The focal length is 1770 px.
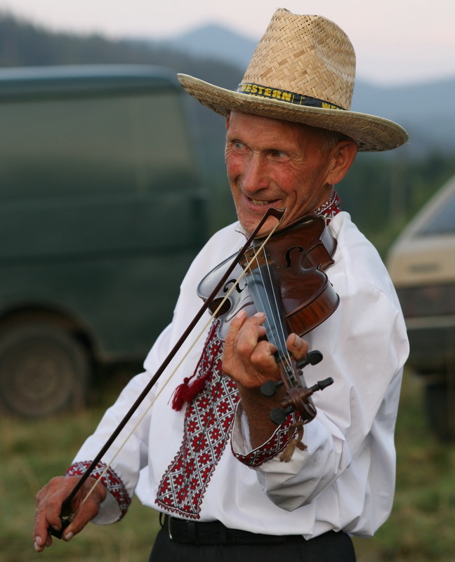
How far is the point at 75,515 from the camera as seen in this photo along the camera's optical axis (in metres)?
4.21

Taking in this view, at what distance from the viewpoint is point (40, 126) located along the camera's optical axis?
503 inches

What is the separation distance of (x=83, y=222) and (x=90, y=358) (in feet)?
4.35

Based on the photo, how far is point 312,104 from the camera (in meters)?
4.02

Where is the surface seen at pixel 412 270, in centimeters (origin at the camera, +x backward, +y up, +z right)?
(-1041, 6, 109)

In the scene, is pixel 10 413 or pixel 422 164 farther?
pixel 422 164

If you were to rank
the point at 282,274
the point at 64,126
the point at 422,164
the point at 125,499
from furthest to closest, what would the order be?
the point at 422,164, the point at 64,126, the point at 125,499, the point at 282,274

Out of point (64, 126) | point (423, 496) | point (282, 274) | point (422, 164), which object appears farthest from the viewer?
point (422, 164)

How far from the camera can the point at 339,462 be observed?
356 cm

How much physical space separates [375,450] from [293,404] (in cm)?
123

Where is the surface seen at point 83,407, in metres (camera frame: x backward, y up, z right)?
(-13.23, -0.95, -1.07)

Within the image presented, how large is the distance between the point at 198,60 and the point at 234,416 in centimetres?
3337

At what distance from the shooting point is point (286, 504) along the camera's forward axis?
139 inches

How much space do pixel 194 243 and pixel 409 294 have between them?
9.48 feet

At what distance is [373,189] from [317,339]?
2980 cm

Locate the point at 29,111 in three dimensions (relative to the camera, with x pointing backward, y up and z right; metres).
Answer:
(-12.82, 1.23, -1.43)

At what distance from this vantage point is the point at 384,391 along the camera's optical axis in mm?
3785

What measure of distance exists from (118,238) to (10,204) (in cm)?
83

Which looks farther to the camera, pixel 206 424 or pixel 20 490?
pixel 20 490

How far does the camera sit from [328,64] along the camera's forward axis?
4164mm

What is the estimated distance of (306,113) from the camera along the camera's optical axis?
3.89 meters

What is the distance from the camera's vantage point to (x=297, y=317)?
350 centimetres

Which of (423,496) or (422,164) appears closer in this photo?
(423,496)
